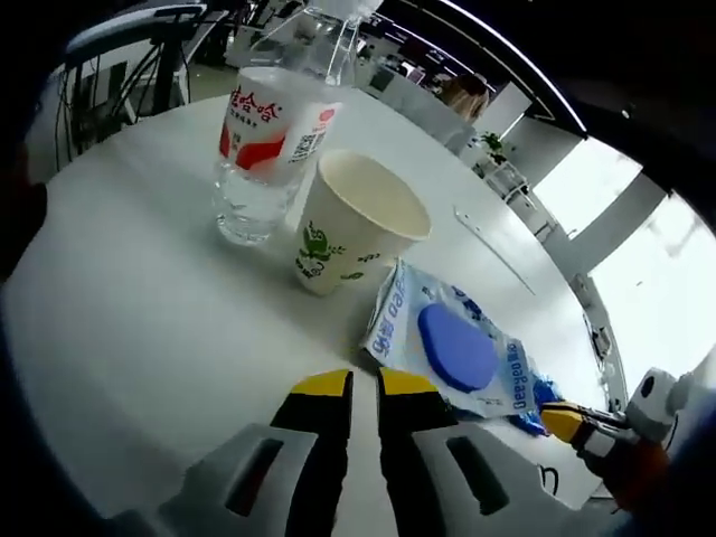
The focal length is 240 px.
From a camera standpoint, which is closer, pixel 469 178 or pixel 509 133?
pixel 469 178

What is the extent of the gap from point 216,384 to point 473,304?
25.1 centimetres

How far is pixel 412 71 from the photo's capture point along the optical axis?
231.2 centimetres

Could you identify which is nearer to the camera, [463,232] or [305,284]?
[305,284]

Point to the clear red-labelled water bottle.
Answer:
(269, 152)

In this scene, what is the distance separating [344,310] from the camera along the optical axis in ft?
0.552

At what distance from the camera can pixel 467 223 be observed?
1.351 feet

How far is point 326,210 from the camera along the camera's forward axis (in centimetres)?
11.1

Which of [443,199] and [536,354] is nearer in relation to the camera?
[536,354]

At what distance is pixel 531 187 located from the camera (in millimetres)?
3414

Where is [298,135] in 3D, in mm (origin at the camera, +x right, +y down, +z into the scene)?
(-31, -61, 95)

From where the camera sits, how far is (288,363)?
126 millimetres

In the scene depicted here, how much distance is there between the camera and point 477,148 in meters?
2.672

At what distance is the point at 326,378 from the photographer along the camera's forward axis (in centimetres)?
9.4

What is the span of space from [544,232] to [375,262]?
11.370 feet

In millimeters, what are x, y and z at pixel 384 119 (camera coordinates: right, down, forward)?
(55, -427, 589)

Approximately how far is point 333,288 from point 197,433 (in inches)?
4.94

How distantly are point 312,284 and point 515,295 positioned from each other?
14.69 inches
